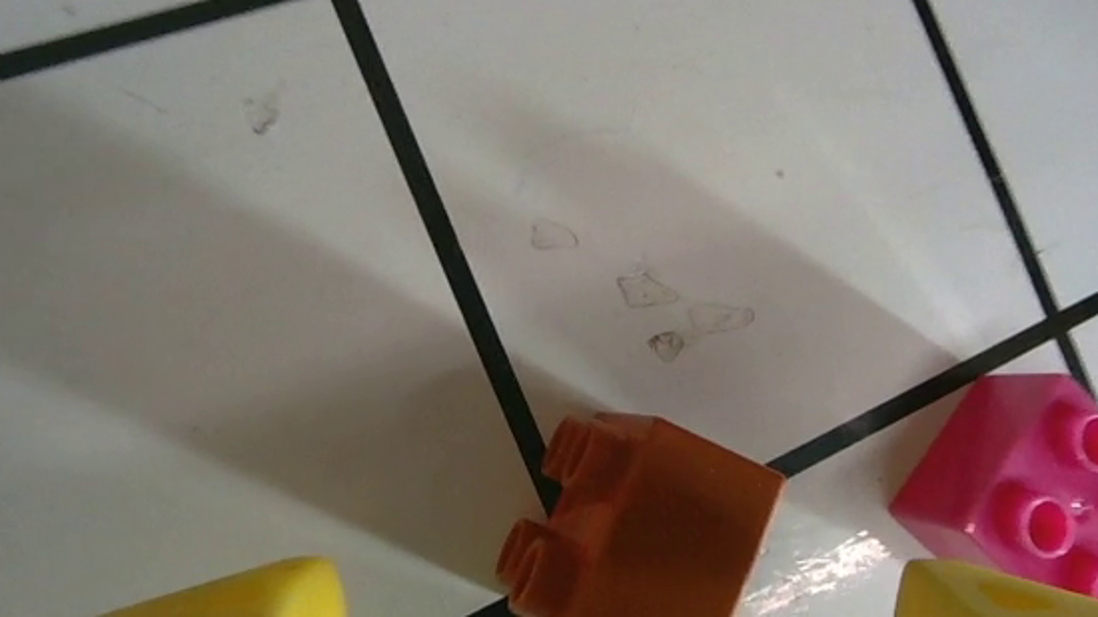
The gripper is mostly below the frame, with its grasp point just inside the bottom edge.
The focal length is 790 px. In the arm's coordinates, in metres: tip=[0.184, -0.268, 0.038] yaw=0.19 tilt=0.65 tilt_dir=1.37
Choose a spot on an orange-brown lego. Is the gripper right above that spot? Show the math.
Orange-brown lego: pixel (639, 562)
Going straight down, the gripper lands at: (617, 597)
Error right in the picture ≈ 0.003 m
Error up in the picture ≈ 0.005 m
Picture right, in the arm's axes = (cos(yaw), sin(yaw)) = (cos(0.19), sin(0.19)) = (0.982, 0.189)
Picture up, in the arm's axes = (-sin(yaw), cos(yaw)) = (-0.189, 0.982)
Move = error right × picture right + error up × picture up = 0.003 × (0.982, 0.189) + 0.005 × (-0.189, 0.982) = (0.002, 0.005) m
Goal = tip + move = (0.184, -0.268) + (0.002, 0.005) = (0.186, -0.263) m
Distance to move = √(0.002² + 0.005²) = 0.005 m
Lined up (within 0.02 m)? 0.005 < 0.02, so yes
